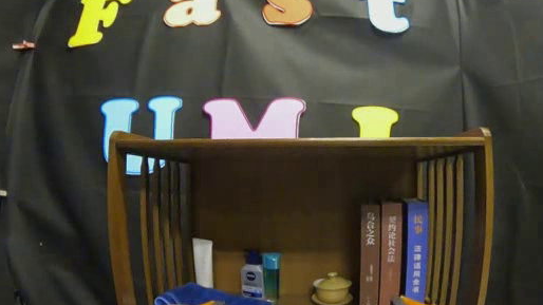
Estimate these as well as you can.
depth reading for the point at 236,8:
130.5 cm
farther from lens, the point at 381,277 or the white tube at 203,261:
the white tube at 203,261
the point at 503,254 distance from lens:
89.7 cm
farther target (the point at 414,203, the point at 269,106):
the point at 269,106
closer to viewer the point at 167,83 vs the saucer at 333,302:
the saucer at 333,302
